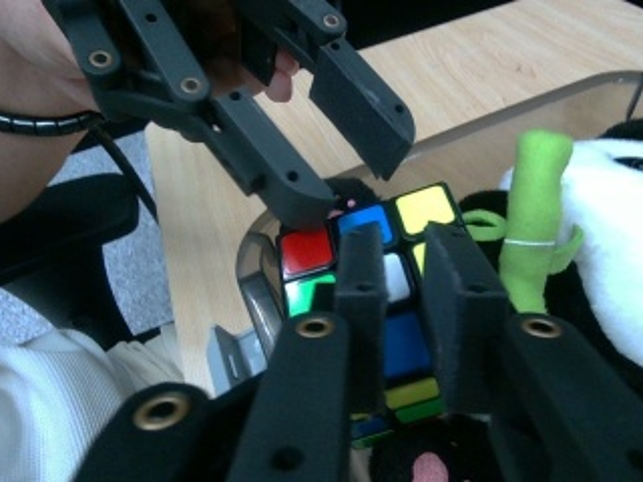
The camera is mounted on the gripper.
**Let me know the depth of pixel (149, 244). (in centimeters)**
approx. 127.3 centimeters

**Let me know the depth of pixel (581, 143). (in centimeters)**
approx. 19.6 centimeters

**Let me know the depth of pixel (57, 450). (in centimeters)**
approx. 25.5 centimeters

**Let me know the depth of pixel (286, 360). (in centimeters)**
approx. 6.6 centimeters

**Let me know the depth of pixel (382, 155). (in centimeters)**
approx. 13.7 centimeters

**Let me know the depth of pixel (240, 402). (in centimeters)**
approx. 6.8 centimeters

